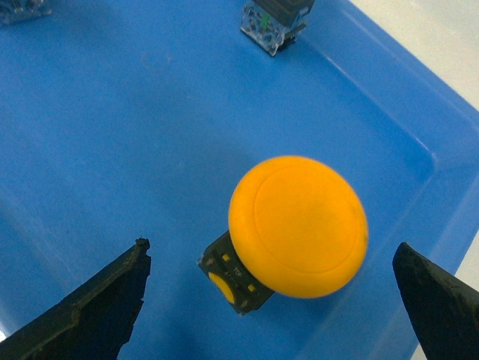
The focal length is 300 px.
The yellow button at pixel (x=299, y=226) is approximately 0.04 m in width.
From the lens, the yellow button at pixel (x=299, y=226) is about 0.08 m away.
